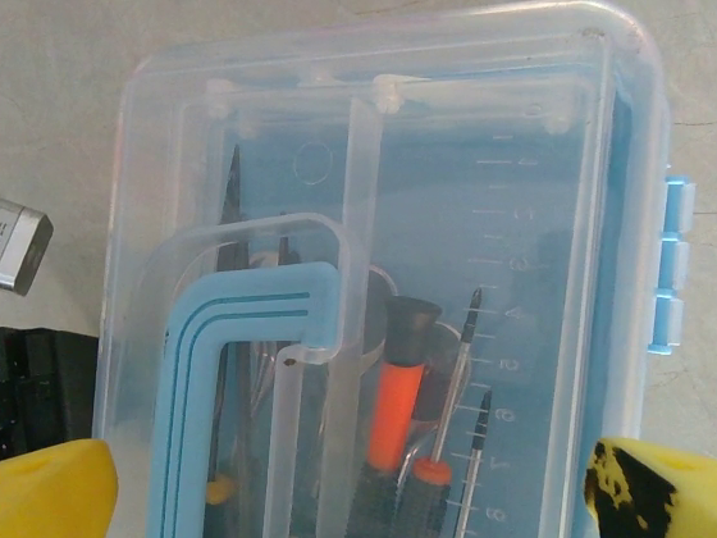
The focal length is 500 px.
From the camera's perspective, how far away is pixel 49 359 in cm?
23.0

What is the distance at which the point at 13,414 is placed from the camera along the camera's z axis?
8.85 inches

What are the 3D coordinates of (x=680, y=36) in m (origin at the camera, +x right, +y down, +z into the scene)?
(0.126, -0.091, 0.200)

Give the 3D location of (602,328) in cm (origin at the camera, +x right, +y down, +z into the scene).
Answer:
(6.1, 1.5, 12.6)

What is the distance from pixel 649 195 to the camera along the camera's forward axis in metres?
0.125

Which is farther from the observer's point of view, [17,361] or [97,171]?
[97,171]

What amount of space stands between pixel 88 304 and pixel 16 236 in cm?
8.7

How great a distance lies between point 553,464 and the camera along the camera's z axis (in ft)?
0.410

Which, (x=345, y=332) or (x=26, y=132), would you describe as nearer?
(x=345, y=332)

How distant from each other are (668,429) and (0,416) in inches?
11.04

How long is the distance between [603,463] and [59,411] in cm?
23.2

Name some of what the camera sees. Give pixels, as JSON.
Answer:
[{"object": "orange-handled screwdriver", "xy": [394, 401]}]

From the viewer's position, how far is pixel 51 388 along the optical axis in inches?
9.02

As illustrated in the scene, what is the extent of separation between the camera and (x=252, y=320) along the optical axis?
12.5cm

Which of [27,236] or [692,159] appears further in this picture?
[27,236]

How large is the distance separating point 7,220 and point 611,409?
268 millimetres

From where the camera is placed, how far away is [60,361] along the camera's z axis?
0.758 ft

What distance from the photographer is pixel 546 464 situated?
127mm
